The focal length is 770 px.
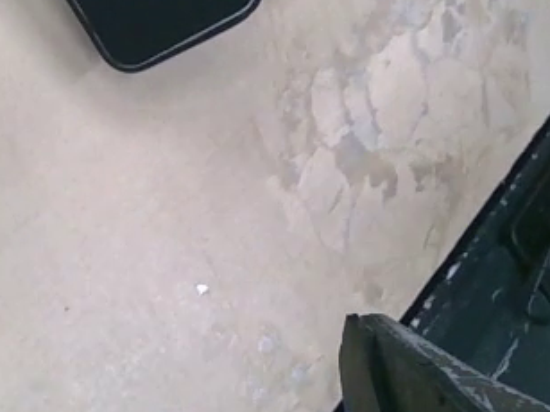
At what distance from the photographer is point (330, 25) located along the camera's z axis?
44.0 centimetres

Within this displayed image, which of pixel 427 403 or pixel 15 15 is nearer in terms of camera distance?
pixel 427 403

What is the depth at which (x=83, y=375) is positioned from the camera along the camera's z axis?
323 mm

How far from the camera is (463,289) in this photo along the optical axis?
1.532 ft

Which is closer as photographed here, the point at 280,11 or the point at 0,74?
the point at 0,74

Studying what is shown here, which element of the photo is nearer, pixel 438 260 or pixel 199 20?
pixel 199 20

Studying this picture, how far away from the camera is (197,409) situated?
35.4cm

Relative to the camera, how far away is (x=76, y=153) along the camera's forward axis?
0.34 metres

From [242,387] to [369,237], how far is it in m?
0.12

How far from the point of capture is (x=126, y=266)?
34.2 cm

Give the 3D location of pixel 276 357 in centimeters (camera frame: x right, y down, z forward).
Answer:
(0.0, 7.5, 38.4)

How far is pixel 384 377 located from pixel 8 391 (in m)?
0.21

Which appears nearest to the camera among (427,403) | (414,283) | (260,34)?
(427,403)

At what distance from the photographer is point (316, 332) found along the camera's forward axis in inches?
15.79

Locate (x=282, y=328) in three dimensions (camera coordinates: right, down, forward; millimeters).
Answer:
(2, 61, 389)

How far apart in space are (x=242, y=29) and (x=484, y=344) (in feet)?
0.75

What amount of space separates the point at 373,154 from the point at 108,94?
0.536 feet

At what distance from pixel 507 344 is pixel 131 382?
24.4cm

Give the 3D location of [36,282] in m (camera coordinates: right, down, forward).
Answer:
(-0.101, 0.032, 0.316)

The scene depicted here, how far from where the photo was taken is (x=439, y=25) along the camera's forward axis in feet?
1.62

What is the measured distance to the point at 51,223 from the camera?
32.4 cm

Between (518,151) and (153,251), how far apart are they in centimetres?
27.8

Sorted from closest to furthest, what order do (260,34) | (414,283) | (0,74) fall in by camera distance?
(0,74) → (260,34) → (414,283)
